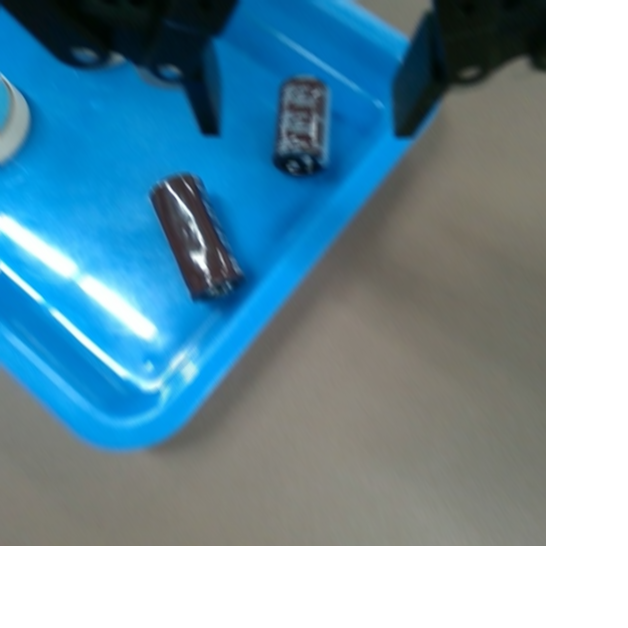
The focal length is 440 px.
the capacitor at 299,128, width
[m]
0.027 metres
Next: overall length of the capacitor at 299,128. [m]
0.053 metres
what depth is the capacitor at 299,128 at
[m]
0.230 metres
